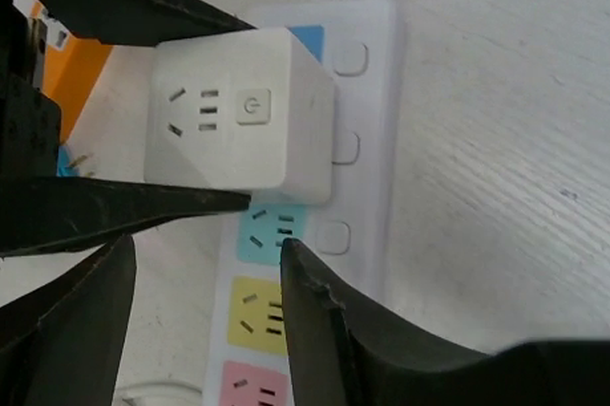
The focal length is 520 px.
Suppose the picture is spun 180°: on which side of the white cube adapter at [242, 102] does the orange two-socket block at [76, 60] land, right or left?
Right.
Where would you grab the orange two-socket block at [76, 60], its right or left side, to pull it in toward the middle of the image?
Right.
If the orange two-socket block at [76, 60] and the white cube adapter were lined up directly in front of the lens without changing how far each is from it, which would be at least partly hidden, the orange two-socket block at [76, 60] or the white cube adapter?
The orange two-socket block.
